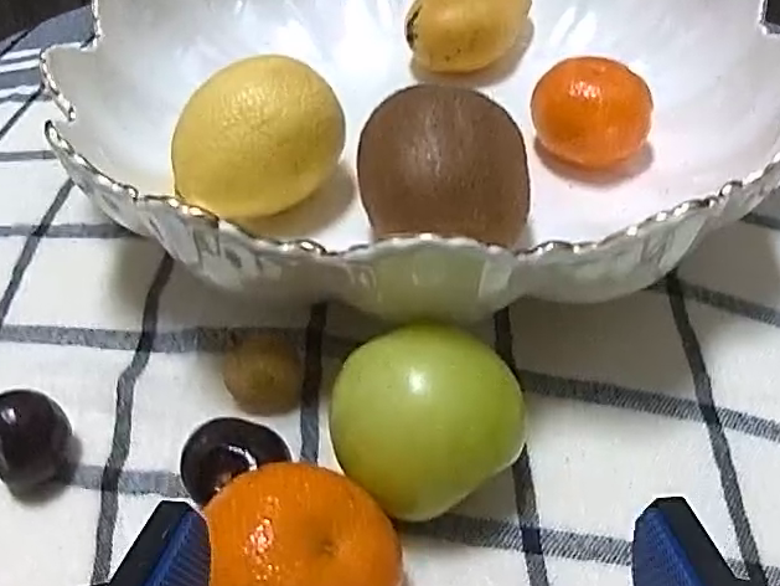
Query: If the small tan fruit at <466, 22> is towed to the left on screen, is it being pulled toward the lemon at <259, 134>?
Result: Yes
Query: Which one, the orange at <300, 549> or the small tan fruit at <466, 22>, is not the leftmost of the two?
Result: The small tan fruit
Query: Making a collage where they overlap and the real depth order is kept, which of the lemon or the orange at <300, 549> goes behind?
Result: The lemon
Query: If the orange at <300, 549> and the lemon were lined up directly in front of the lens without changing how far each is from it, which would stay fully visible, the lemon or the orange at <300, 549>?
Result: The orange
